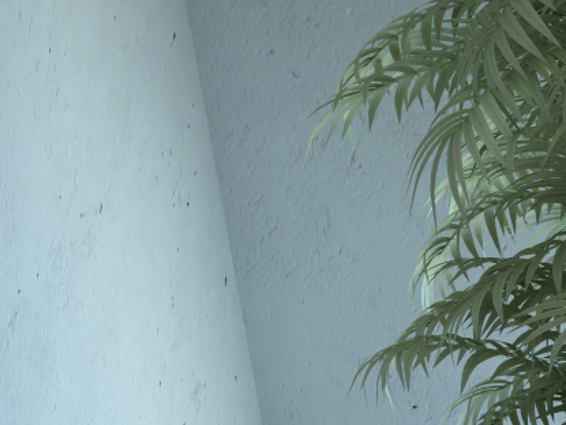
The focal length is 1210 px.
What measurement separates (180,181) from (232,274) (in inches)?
15.2

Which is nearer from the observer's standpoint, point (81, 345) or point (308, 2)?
point (81, 345)

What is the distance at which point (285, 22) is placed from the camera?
8.10 ft

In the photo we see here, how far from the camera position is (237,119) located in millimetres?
2626

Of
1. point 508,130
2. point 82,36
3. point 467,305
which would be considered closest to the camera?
point 508,130

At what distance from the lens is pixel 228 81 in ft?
8.47

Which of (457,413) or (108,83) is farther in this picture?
(457,413)

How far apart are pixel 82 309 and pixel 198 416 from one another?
0.63 metres

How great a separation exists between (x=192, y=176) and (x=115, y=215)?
1.21ft

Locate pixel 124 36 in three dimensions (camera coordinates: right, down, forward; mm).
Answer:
(-294, -327, 2261)

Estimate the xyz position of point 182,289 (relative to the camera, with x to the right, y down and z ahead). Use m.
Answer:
(-0.21, 0.16, 2.56)

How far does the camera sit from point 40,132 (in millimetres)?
1987

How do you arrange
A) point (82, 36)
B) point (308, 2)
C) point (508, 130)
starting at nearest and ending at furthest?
point (508, 130) < point (82, 36) < point (308, 2)

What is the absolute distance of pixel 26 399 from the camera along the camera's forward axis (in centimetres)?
198

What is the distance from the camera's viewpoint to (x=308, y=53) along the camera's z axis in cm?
249

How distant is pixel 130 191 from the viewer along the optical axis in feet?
7.58

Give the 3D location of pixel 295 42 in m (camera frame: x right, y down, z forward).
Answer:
(0.02, -0.34, 2.49)

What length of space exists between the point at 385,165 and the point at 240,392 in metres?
0.72

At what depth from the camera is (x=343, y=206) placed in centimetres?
266

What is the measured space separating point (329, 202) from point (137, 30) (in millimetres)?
611

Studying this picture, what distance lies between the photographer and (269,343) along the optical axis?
9.64 feet

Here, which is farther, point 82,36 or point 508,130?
point 82,36

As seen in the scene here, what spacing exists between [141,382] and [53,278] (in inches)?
16.8
